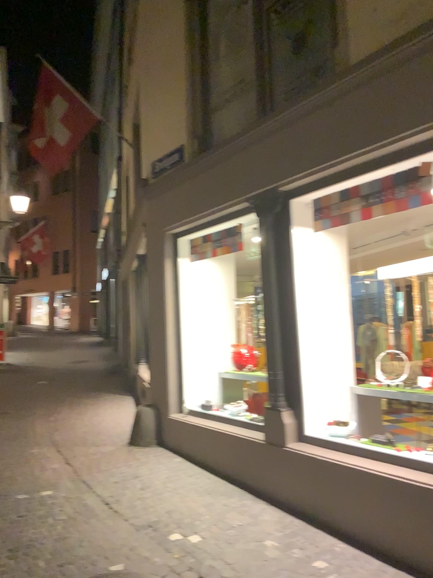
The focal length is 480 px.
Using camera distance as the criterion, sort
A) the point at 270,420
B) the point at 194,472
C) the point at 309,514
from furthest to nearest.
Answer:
the point at 194,472
the point at 270,420
the point at 309,514

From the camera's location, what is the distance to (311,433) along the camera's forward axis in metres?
4.34

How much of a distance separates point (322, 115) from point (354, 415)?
2599mm

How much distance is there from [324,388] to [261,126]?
2.49 meters

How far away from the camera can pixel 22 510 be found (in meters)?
3.94

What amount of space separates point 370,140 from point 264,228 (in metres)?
1.40

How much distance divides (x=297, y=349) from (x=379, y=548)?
164 cm

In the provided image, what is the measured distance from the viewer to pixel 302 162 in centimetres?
408

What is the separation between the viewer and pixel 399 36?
327 centimetres

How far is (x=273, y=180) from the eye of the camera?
441cm

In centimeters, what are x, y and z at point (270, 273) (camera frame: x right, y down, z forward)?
(52, -9, 453)

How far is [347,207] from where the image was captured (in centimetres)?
392

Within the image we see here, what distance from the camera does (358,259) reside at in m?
4.70

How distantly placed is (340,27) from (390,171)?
131 cm

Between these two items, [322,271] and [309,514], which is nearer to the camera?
[309,514]

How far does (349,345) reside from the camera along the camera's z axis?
459 centimetres

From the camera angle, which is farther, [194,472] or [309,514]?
[194,472]

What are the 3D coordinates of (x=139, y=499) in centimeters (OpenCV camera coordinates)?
(-67, 190, 422)

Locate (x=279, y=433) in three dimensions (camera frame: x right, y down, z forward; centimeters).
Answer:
(57, 133, 424)

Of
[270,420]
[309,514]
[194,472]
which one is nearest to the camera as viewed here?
[309,514]

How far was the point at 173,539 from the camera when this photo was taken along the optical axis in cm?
351

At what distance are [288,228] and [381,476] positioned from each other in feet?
7.15
